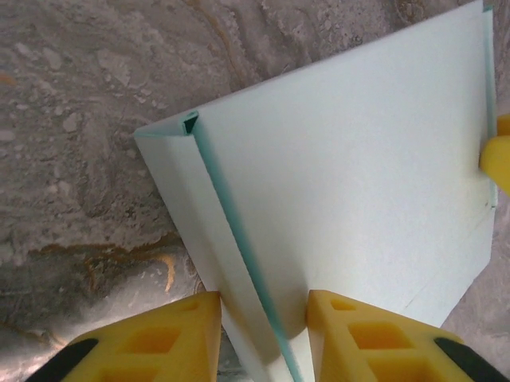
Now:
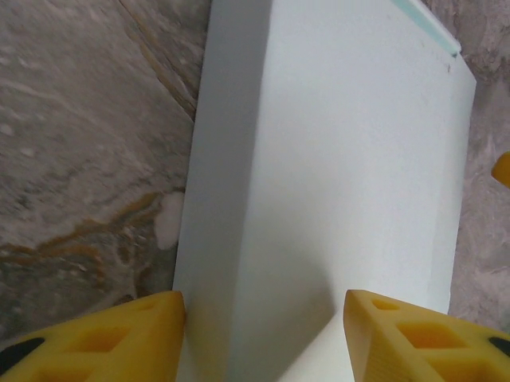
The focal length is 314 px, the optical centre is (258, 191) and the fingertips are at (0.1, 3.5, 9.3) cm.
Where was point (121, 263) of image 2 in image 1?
[187, 273]
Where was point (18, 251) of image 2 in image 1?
[118, 250]
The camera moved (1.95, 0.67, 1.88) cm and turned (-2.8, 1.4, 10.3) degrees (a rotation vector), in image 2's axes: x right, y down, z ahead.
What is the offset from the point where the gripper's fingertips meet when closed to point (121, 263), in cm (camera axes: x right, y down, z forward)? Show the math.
Same point in image 1: (187, 273)
Lens distortion: small
Corrected for the turn = (187, 273) rotated by (2.8, -1.4, -10.3) degrees = (194, 269)
Shift in x = 194 − 121 = 73 px
Pixels from centre = 194 − 258 = -64 px
Depth = (focal length × move right − pixels from centre × move ahead) ÷ shift = (314 × 1.95 − (-64) × 1.88) ÷ 73 = (612.3 − (-120.32)) ÷ 73 = 732.62 ÷ 73 = 10.0 cm
Right of the camera = (x − centre x) × depth ÷ focal length = (121 − 258) × 10.0 ÷ 314 = -4.4 cm
Down from the camera = (y − centre y) × depth ÷ focal length = (263 − 191) × 10.0 ÷ 314 = 2.3 cm
From the fingertips = (right, down, depth) − fingertips = (-4.4, 2.3, 10.0) − (0.1, 3.5, 9.3) = (-4.5, -1.2, 0.7) cm
Between the fingers? maybe
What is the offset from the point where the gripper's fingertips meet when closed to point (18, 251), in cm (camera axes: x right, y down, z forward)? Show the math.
Same point in image 1: (118, 250)
Lens distortion: small
Corrected for the turn = (118, 250) rotated by (2.8, -1.4, -10.3) degrees = (122, 260)
Shift in x = 122 − 18 = 104 px
Pixels from centre = 122 − 258 = -136 px
Depth = (focal length × move right − pixels from centre × move ahead) ÷ shift = (314 × 1.95 − (-136) × 1.88) ÷ 104 = (612.3 − (-255.68)) ÷ 104 = 867.98 ÷ 104 = 8.3 cm
Right of the camera = (x − centre x) × depth ÷ focal length = (18 − 258) × 8.3 ÷ 314 = -6.3 cm
Down from the camera = (y − centre y) × depth ÷ focal length = (251 − 191) × 8.3 ÷ 314 = 1.6 cm
From the fingertips = (right, down, depth) − fingertips = (-6.3, 1.6, 8.3) − (0.1, 3.5, 9.3) = (-6.4, -1.9, -1.0) cm
Between the fingers? no
